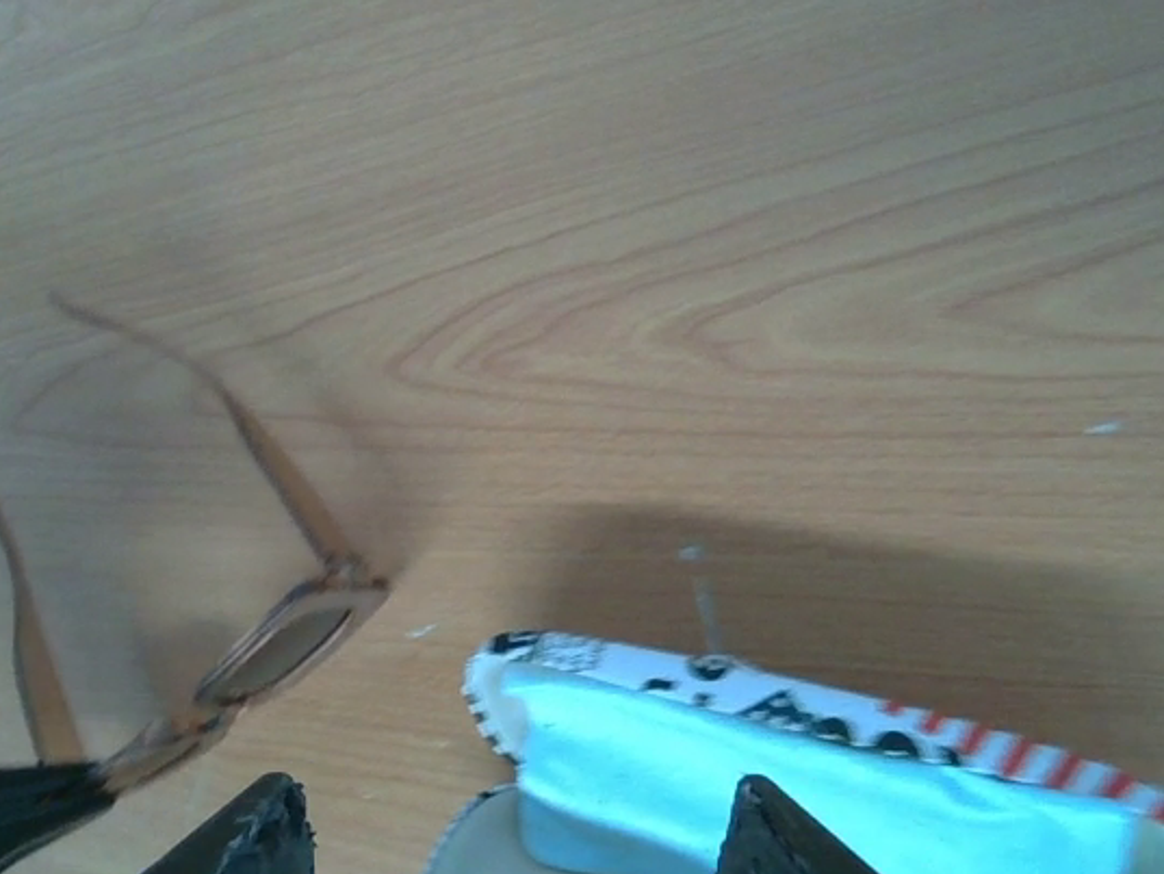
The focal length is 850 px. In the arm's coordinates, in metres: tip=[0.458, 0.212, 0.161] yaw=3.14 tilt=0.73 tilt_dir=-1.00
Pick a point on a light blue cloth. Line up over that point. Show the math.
Light blue cloth: pixel (627, 775)
Going straight down, the gripper lands at: (721, 711)
Error right in the image ≈ -0.033 m
Error up in the image ≈ -0.021 m
Image right, in the arm's axes = (cos(yaw), sin(yaw)) = (cos(3.14), sin(3.14)) = (-1.000, 0.002)
Image up, in the arm's axes = (-sin(yaw), cos(yaw)) = (-0.002, -1.000)
Move = error right · image right + error up · image up = -0.033 · (-1.000, 0.002) + (-0.021) · (-0.002, -1.000) = (0.033, 0.021) m
New position = tip + move = (0.458, 0.212) + (0.033, 0.021) = (0.491, 0.233) m
Length of the move = √(0.033² + 0.021²) = 0.039 m
Lined up before moving (within 0.02 m)? 0.039 ≥ 0.02, so no
